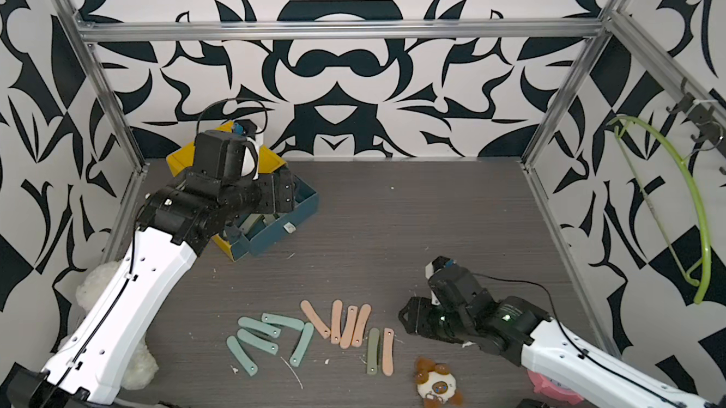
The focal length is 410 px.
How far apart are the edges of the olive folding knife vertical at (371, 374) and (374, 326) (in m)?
0.10
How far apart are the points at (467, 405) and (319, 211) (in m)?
0.49
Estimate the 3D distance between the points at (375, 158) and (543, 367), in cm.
82.3
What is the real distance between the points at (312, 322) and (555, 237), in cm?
69.7
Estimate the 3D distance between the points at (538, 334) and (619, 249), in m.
0.54
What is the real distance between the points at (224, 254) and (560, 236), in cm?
89.7
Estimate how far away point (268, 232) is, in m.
0.81
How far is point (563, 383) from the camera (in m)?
0.52
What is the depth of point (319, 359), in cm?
86.8
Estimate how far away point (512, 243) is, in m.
1.06
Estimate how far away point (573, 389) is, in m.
0.51
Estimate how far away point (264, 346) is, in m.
0.88
